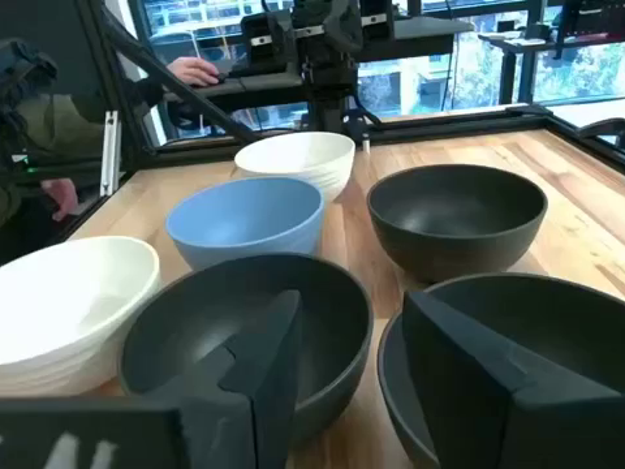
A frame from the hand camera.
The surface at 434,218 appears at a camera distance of 0.445m.
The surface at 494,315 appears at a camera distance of 0.278m.
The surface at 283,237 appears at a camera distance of 0.344m.
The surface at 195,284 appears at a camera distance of 0.313m.
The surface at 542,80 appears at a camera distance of 3.227m.
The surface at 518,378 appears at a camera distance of 0.062m.
